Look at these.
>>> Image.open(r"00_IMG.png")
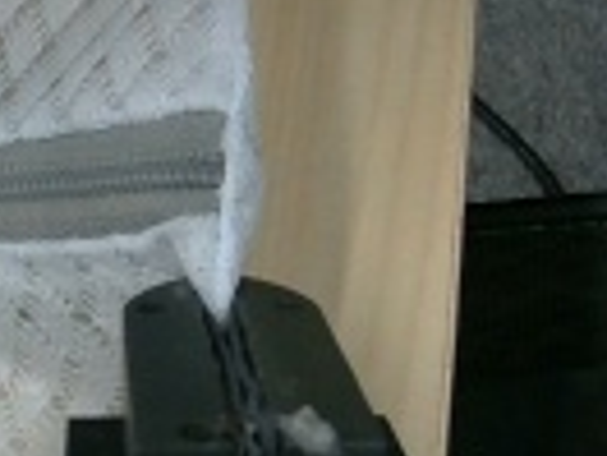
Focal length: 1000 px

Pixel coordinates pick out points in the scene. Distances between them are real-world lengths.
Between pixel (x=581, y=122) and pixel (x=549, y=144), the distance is 3.3 cm.
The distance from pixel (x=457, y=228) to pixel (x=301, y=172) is 2.1 cm.
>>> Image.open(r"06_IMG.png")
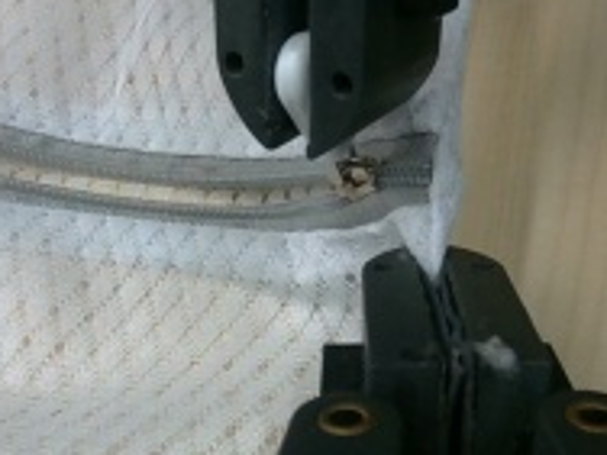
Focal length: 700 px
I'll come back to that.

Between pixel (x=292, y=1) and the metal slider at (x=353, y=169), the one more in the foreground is pixel (x=292, y=1).
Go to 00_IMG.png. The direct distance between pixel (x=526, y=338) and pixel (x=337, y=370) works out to 17.5 cm.
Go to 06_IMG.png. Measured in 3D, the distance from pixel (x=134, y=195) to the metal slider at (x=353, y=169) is 4.7 cm.
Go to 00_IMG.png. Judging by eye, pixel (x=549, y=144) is 80.7 cm from the camera.
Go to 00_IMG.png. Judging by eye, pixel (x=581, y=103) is 82.7 cm from the camera.
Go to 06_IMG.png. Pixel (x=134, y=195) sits 14.4 cm from the camera.
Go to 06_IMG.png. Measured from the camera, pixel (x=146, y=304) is 13.2 cm away.
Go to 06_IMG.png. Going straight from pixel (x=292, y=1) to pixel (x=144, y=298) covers 6.3 cm.
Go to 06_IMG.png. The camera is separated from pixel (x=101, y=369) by 12.9 cm.
